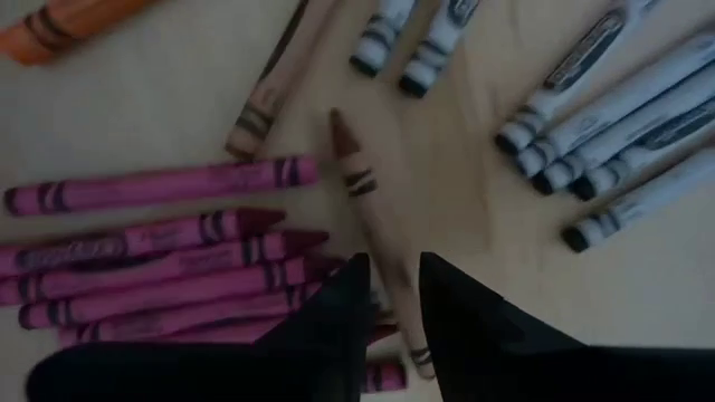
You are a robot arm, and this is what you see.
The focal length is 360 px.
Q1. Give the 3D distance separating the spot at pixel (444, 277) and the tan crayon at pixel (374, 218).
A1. The distance of the spot at pixel (444, 277) from the tan crayon at pixel (374, 218) is about 33 mm.

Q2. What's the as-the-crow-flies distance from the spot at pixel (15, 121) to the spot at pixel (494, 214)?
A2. The 3D distance between the spot at pixel (15, 121) and the spot at pixel (494, 214) comes to 138 mm.

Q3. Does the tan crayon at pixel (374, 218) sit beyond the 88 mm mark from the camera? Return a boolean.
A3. true

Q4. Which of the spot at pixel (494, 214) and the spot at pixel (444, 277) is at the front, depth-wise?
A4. Of the spot at pixel (444, 277) and the spot at pixel (494, 214), the one nearer the lens is the spot at pixel (444, 277).

